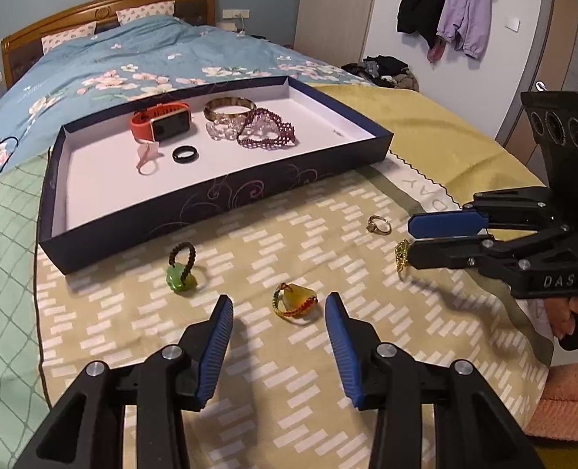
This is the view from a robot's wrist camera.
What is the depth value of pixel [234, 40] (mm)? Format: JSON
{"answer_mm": 1090}

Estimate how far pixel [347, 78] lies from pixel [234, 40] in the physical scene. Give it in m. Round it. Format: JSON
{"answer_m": 0.73}

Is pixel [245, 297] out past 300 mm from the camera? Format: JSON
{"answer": false}

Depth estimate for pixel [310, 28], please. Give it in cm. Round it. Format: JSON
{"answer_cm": 193}

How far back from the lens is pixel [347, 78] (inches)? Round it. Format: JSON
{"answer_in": 31}

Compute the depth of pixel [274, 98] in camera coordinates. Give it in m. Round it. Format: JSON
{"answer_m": 0.33}

